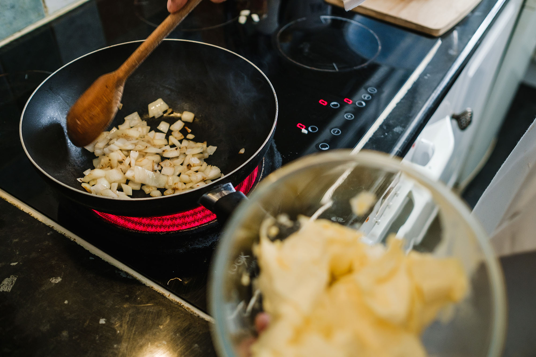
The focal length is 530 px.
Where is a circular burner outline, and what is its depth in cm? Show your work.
Location: (328, 17)
Edge pixels: (275, 40), (380, 46)
Apparent size = √((380 - 275)² + (46 - 40)²) = 105 px
Physical size ≈ 15.7 cm
Distance = focal length × physical size / apparent size = 530 × 15.7 / 105 = 79.2 cm
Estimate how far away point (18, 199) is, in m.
0.582
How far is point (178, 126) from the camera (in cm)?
67.8
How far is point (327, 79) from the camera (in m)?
0.719
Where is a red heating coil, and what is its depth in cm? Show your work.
Location: (174, 218)
Edge pixels: (105, 220), (250, 189)
Apparent size = √((250 - 105)² + (220 - 189)²) = 148 px
Physical size ≈ 15.6 cm
Distance = focal length × physical size / apparent size = 530 × 15.6 / 148 = 55.9 cm
